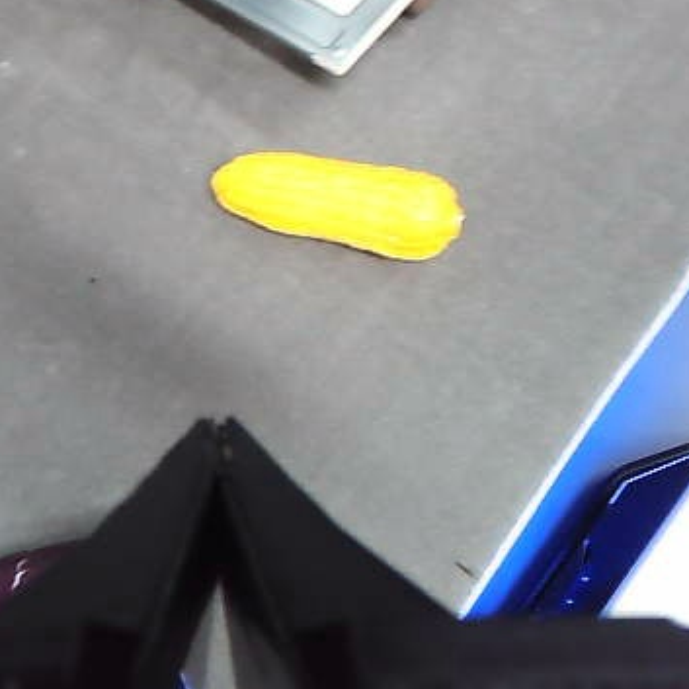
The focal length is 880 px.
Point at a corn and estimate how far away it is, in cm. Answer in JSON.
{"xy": [399, 213], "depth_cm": 44.2}
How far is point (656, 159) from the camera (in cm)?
47.1
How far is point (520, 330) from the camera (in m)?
0.45
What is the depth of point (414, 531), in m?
0.42
